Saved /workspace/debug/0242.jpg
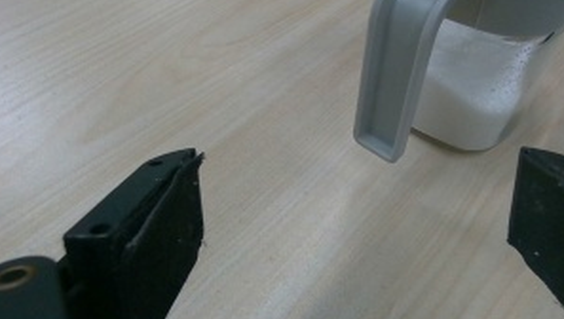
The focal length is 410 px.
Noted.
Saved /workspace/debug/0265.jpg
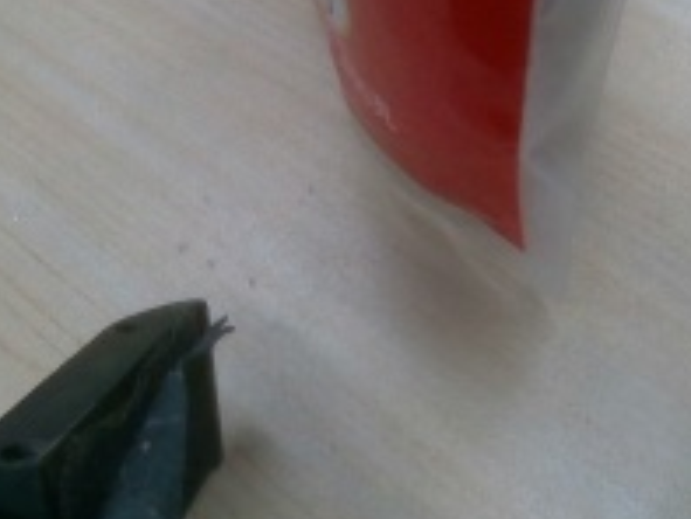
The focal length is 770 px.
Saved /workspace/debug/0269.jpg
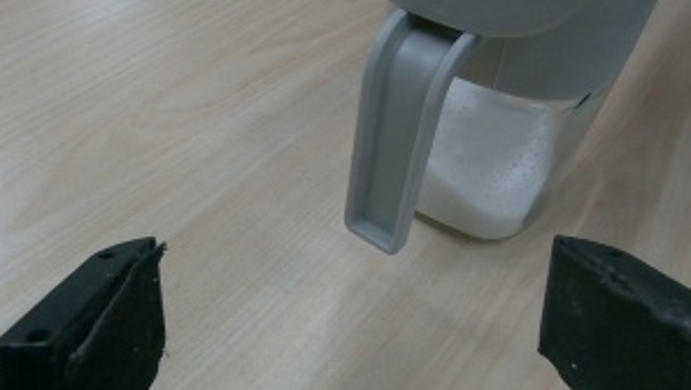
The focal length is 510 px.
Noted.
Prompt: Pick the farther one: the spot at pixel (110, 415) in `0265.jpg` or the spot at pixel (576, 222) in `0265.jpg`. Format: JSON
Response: {"estimate": "spot at pixel (576, 222) in `0265.jpg`"}

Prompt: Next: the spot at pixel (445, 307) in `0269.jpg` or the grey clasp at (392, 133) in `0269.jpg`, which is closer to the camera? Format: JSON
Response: {"estimate": "grey clasp at (392, 133) in `0269.jpg`"}

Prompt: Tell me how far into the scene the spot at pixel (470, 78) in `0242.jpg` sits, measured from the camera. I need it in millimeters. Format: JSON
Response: {"estimate_mm": 161}

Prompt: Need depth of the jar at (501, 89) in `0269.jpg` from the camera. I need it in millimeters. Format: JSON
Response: {"estimate_mm": 147}

